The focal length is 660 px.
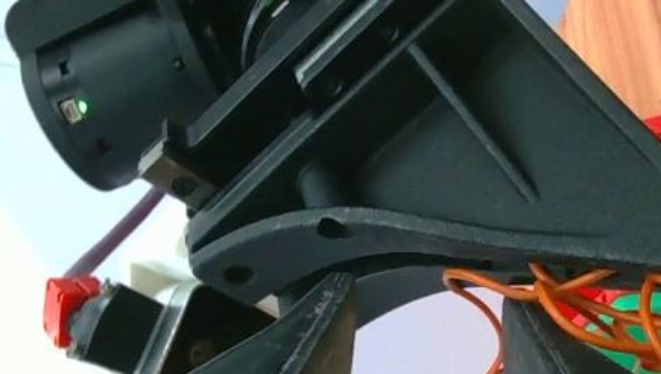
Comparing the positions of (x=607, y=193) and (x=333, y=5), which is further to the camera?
(x=333, y=5)

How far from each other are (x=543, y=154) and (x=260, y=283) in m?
0.081

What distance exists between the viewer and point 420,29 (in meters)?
0.146

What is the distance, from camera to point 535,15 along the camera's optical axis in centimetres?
13.3

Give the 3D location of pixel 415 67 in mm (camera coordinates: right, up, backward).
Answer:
(20, 27, -149)

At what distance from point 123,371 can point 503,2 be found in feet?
0.473

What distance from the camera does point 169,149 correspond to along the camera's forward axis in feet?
0.556

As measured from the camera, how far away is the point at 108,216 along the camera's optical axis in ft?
2.934

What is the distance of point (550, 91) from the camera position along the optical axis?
0.419 feet

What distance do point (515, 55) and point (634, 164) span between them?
4.2cm

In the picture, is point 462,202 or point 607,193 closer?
point 607,193

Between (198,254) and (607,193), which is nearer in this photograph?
(607,193)

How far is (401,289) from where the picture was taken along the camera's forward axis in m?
0.166

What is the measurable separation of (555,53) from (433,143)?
3.3cm

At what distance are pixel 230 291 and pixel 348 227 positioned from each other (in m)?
0.044

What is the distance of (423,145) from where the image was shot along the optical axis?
0.483 ft

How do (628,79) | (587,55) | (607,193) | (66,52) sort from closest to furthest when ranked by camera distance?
(607,193) → (66,52) → (628,79) → (587,55)

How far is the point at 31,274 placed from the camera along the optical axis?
84.8 cm

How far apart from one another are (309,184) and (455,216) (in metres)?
0.039

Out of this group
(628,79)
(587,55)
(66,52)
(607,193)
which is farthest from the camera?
(587,55)

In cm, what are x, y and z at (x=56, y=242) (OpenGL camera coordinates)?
(-33.5, -7.0, -87.2)

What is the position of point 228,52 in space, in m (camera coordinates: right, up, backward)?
(-0.034, 0.047, -0.240)

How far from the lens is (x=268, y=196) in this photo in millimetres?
162
